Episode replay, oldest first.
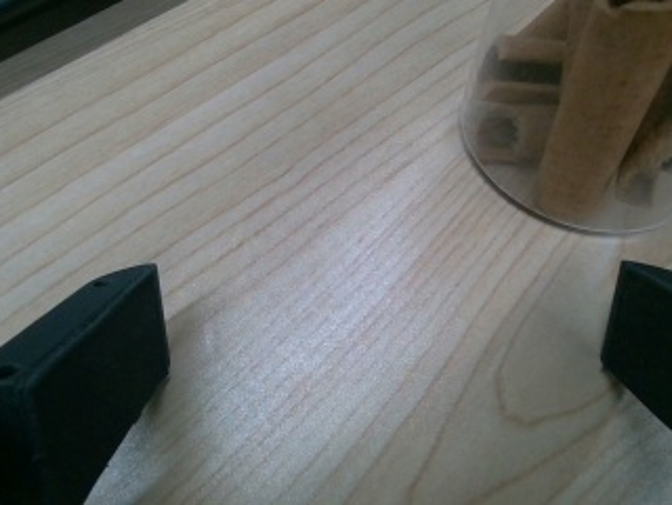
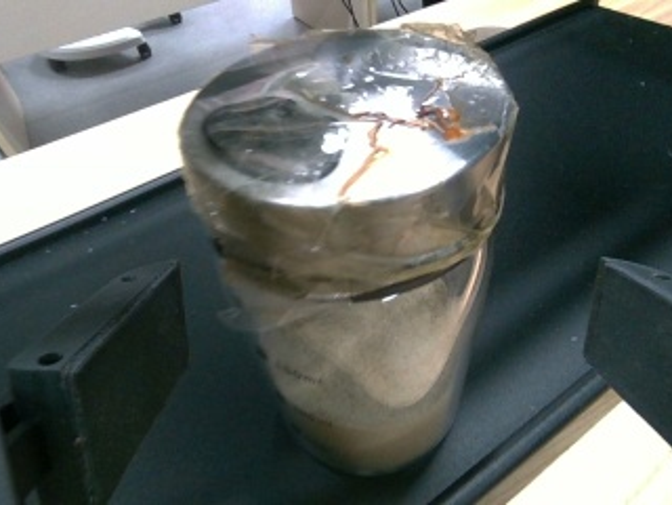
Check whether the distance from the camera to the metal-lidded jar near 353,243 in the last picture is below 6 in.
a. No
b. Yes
b. Yes
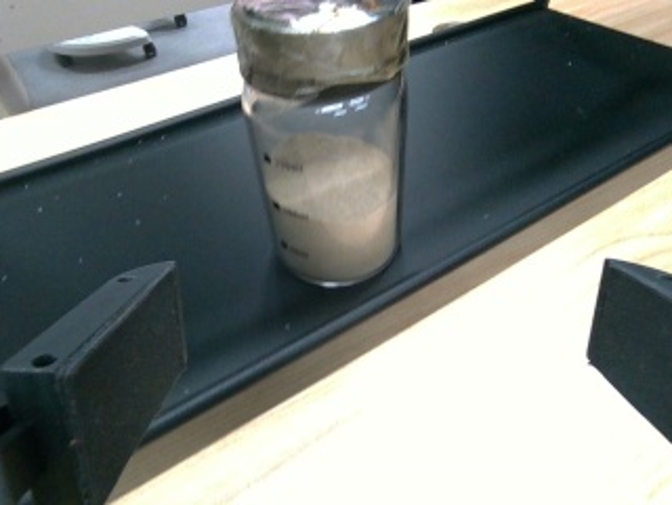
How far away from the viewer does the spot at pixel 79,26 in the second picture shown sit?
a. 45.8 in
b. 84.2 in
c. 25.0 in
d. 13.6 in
a. 45.8 in
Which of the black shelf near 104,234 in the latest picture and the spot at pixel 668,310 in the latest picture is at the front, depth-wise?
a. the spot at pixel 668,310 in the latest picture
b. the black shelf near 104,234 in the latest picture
a. the spot at pixel 668,310 in the latest picture
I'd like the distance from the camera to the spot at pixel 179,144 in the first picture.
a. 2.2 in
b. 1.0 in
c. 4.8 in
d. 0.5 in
c. 4.8 in
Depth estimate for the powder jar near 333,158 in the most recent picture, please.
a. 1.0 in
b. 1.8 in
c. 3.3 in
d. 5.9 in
d. 5.9 in
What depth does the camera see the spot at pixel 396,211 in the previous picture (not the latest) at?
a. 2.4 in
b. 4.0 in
a. 2.4 in
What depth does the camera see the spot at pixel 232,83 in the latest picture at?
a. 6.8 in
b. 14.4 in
b. 14.4 in
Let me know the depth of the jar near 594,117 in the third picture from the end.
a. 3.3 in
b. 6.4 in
a. 3.3 in
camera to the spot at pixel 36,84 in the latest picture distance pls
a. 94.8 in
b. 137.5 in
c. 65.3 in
c. 65.3 in
